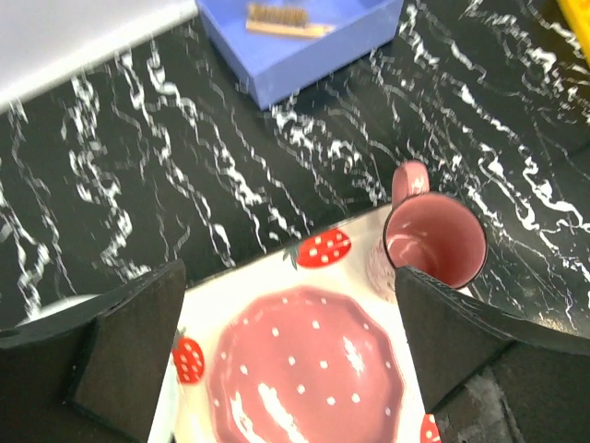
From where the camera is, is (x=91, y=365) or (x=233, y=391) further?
(x=233, y=391)

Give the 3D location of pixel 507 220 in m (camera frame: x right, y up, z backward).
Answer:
(0.250, 0.006, -0.423)

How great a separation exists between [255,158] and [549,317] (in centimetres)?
38.7

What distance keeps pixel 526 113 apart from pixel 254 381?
0.47 m

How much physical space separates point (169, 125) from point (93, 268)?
0.692ft

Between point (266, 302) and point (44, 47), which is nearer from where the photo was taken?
point (266, 302)

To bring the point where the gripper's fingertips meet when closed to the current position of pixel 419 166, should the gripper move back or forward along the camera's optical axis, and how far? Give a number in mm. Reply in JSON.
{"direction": "forward", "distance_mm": 178}

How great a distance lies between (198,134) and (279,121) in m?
0.11

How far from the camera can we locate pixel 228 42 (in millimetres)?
444

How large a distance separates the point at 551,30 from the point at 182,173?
552 mm

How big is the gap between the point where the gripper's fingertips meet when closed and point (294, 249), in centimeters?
26.7

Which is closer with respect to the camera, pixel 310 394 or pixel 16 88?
pixel 310 394

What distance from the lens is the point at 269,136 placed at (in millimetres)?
477

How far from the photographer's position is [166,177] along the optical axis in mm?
467

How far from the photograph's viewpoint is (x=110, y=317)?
0.283 feet

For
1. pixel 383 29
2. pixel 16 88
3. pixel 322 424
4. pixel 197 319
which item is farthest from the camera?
pixel 16 88

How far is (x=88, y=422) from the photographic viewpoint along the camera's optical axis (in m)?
0.08

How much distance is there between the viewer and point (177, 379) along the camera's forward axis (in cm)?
38.2

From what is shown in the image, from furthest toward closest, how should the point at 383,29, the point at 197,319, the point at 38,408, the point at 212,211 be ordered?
1. the point at 383,29
2. the point at 212,211
3. the point at 197,319
4. the point at 38,408

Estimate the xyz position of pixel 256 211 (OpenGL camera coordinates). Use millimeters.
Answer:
(-49, 16, -445)

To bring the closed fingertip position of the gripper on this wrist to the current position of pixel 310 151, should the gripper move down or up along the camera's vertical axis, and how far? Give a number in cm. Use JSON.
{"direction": "up", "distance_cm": 11.4}

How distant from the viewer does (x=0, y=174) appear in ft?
1.58

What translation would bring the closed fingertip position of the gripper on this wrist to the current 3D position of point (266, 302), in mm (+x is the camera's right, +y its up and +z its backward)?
(-30, -64, -239)

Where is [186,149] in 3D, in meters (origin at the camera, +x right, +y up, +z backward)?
(-0.146, 0.101, -0.478)

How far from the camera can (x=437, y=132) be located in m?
0.46

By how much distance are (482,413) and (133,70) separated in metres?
0.59

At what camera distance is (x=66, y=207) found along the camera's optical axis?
46.2cm
